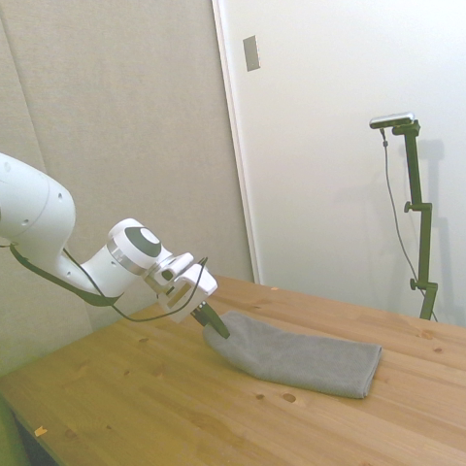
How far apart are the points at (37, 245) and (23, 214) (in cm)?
7.1
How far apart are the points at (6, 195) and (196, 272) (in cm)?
39.2
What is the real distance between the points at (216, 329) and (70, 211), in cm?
42.4
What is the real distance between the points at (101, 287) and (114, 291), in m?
0.026
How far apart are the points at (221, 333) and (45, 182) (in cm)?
49.0
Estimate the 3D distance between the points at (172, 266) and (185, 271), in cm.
3.1
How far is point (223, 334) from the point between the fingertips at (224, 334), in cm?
1.2
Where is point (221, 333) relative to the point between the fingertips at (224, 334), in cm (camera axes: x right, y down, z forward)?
-0.5, -0.6, -1.4
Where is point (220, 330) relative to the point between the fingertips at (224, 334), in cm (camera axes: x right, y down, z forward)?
-0.7, -1.2, -1.3
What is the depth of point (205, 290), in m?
0.808
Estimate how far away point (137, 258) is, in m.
0.756
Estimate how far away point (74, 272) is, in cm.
70.3
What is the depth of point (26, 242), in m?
0.566
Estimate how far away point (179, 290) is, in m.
0.864
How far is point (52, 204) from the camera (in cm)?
55.9
